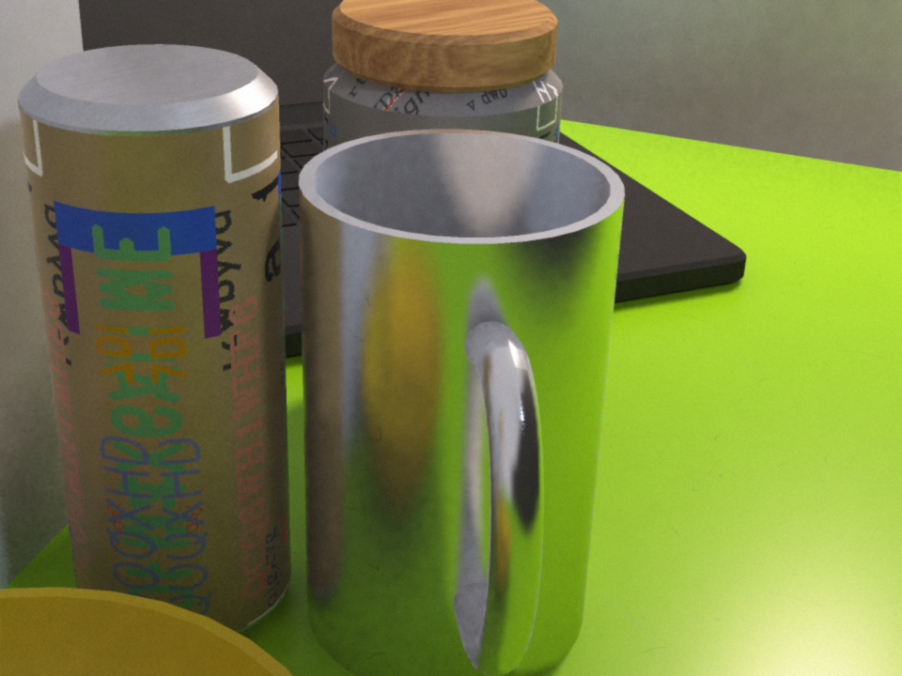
If you stretched a string from the can at [165, 321] straight to the spot at [528, 74], how long would it be?
A. 5.1 inches
B. 3.2 inches
A
If I'm looking through this camera, how far away is the mug at [426, 401]?
A. 22.2 inches
B. 46.4 inches
C. 10.6 inches
C
What is the depth value of the spot at [173, 422]?
A. 11.2 inches
B. 6.5 inches
C. 19.3 inches
A
i need the depth for the spot at [528, 74]
A. 25.3 inches
B. 13.8 inches
B
Where along the depth axis is the can at [165, 321], counting from the camera?
A. 6.1 inches
B. 10.7 inches
B
From where this photo was taken, how far away is the spot at [361, 495]?
A. 5.2 inches
B. 52.5 inches
C. 24.3 inches
D. 11.3 inches
D
Tell me how far into the scene the spot at [612, 283] sits, measured from the camera.
A. 11.1 inches
B. 21.3 inches
A
